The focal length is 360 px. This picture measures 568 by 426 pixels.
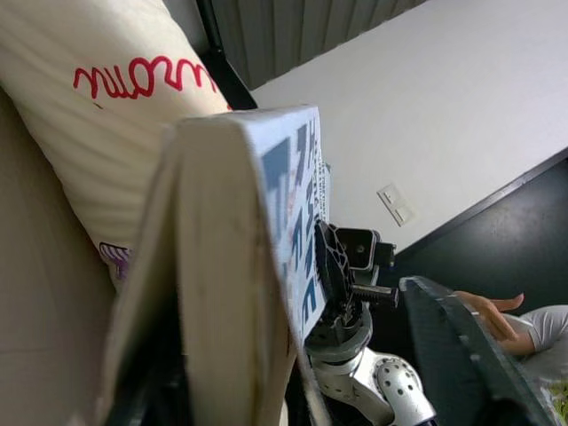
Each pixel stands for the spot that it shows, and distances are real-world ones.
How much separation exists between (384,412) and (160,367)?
1.159ft

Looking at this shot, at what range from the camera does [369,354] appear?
0.365 m

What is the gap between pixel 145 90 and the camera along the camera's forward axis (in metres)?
0.263

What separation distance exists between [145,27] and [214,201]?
10.29 inches

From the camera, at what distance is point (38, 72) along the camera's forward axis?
267 millimetres

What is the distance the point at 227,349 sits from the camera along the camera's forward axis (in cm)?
6.3

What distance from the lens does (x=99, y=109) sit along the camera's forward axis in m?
0.274

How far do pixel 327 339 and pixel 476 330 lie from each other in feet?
0.759

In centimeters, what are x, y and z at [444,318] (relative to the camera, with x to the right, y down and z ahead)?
(3.7, 2.5, 8.5)

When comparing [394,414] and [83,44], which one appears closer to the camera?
[83,44]

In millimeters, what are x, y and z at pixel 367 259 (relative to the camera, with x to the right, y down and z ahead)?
(73, 43, 327)

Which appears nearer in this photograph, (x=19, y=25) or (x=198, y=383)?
(x=198, y=383)

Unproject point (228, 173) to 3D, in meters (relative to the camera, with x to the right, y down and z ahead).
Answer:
(-0.010, -0.007, 0.062)

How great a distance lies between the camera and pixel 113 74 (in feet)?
0.854

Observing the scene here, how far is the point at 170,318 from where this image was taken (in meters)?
0.070

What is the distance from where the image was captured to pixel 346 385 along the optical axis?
0.352m

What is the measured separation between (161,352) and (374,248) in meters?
0.285

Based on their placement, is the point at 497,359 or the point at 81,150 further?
the point at 81,150

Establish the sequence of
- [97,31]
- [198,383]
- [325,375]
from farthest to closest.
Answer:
[325,375], [97,31], [198,383]

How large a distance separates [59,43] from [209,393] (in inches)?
11.26

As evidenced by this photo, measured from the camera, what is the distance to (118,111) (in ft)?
0.894

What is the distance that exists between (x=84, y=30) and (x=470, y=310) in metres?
0.291

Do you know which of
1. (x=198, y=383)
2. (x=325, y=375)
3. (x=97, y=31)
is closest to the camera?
(x=198, y=383)
